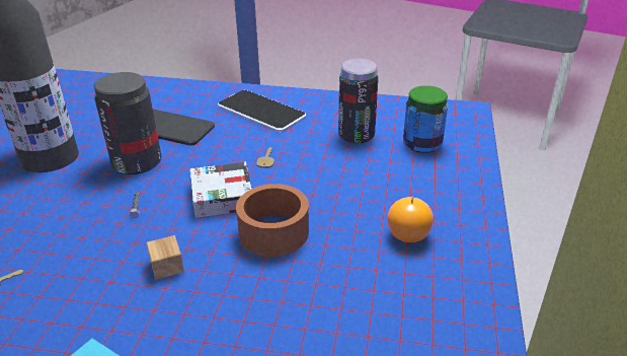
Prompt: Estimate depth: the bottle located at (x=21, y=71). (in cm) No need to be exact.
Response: 84 cm.

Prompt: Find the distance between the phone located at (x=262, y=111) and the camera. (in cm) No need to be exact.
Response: 108 cm.

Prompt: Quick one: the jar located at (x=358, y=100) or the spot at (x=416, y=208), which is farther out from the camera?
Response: The jar located at (x=358, y=100).

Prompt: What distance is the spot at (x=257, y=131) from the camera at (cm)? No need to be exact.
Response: 103 cm.

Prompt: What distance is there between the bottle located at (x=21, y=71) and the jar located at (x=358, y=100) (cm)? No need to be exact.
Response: 49 cm.

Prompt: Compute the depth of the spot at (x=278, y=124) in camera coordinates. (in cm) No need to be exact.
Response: 104 cm.

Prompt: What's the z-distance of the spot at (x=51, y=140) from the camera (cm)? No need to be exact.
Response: 91 cm.

